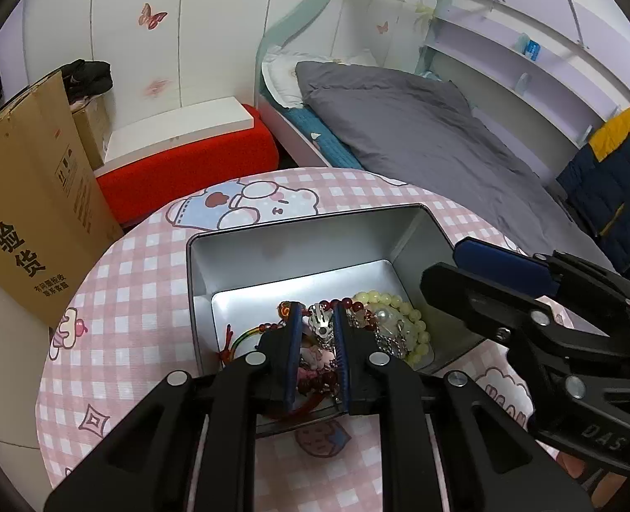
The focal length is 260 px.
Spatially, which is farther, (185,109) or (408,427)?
(185,109)

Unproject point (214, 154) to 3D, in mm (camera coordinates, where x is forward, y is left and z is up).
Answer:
(884, 391, 387)

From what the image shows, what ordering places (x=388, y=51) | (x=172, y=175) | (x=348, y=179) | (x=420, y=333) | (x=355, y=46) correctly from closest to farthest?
(x=420, y=333)
(x=348, y=179)
(x=172, y=175)
(x=355, y=46)
(x=388, y=51)

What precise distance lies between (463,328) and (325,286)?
0.329 ft

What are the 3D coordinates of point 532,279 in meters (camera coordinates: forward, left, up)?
(0.088, -0.102, -0.013)

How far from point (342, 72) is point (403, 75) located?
0.366 m

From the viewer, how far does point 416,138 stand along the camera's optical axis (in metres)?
0.773

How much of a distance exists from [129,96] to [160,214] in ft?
3.566

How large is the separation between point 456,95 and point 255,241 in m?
1.626

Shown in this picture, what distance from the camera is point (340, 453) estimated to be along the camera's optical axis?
12.1cm

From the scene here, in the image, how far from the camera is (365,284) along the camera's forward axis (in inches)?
7.50

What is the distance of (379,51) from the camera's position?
3.734 ft

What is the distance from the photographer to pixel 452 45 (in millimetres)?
1046

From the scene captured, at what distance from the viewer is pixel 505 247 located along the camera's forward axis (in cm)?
24.8

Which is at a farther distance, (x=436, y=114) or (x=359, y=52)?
(x=359, y=52)

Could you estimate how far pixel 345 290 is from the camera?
18.6 cm

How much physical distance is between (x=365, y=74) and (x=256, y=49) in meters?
0.528

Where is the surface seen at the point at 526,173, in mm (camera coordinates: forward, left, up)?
(803, -937, 353)

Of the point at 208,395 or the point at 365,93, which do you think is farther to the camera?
the point at 365,93

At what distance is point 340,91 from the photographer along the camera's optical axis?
87.6 centimetres

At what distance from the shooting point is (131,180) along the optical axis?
0.739 metres

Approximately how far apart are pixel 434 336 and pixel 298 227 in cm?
12.2

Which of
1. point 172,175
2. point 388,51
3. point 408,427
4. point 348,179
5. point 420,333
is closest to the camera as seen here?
point 408,427
